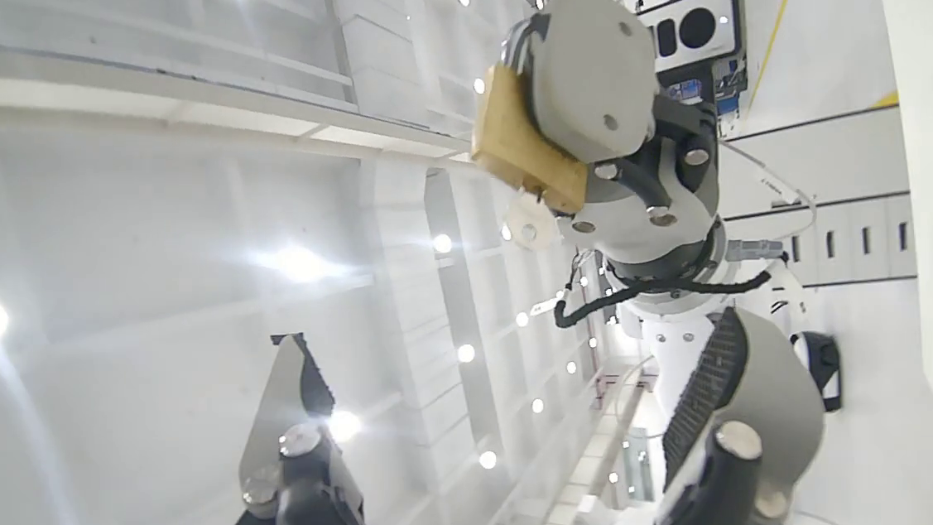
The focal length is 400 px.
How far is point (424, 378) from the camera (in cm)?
437.6
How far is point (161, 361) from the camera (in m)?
2.679
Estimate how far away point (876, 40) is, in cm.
167.4
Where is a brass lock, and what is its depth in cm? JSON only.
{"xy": [525, 143], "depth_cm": 14.6}
